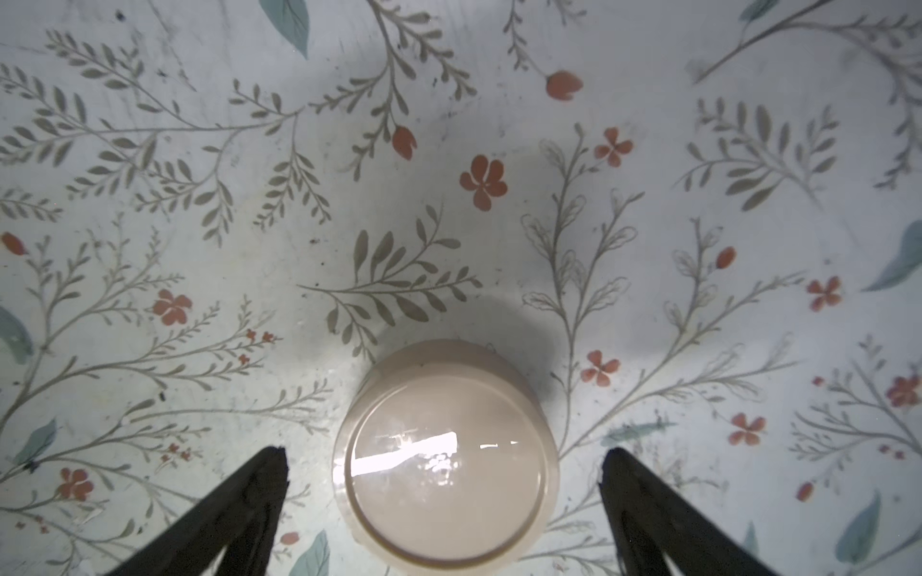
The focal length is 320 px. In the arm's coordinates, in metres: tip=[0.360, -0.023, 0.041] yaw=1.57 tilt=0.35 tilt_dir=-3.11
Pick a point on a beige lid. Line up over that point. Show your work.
Beige lid: at (444, 485)
Spot straight below the gripper: (449, 437)
Gap right in the image: about -0.002 m
Gap up in the image: about -0.017 m
Image right, in the arm's axes = (cos(yaw), sin(yaw)) = (cos(1.57), sin(1.57)) = (0.001, 1.000)
Image up, in the arm's axes = (-sin(yaw), cos(yaw)) = (-1.000, 0.001)
Move = gap right * image right + gap up * image up = -0.002 * (0.001, 1.000) + (-0.017) * (-1.000, 0.001) = (0.017, -0.002) m
New position = tip + move = (0.360, -0.023) + (0.017, -0.002) = (0.377, -0.025) m
Distance to move = sqrt(0.017^2 + (-0.002)^2) = 0.017 m
Already lined up (within 0.02 m)? 0.017 < 0.02, so yes
